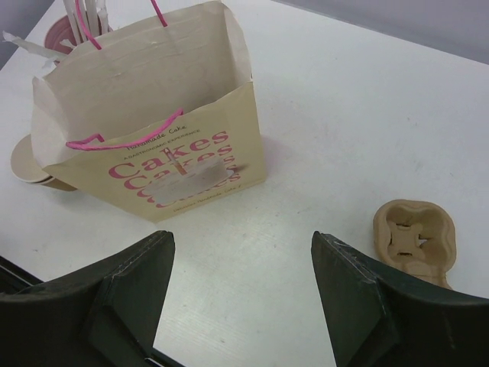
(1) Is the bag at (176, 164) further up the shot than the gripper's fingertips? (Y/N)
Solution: Y
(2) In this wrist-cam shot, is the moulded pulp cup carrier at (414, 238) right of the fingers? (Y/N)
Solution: Y
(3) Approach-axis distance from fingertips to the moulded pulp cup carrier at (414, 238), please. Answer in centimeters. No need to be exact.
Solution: ~15 cm
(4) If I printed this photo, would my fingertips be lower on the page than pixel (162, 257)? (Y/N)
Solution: N
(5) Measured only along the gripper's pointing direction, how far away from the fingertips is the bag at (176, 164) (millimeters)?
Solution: ~157 mm
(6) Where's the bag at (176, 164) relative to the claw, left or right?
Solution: Left
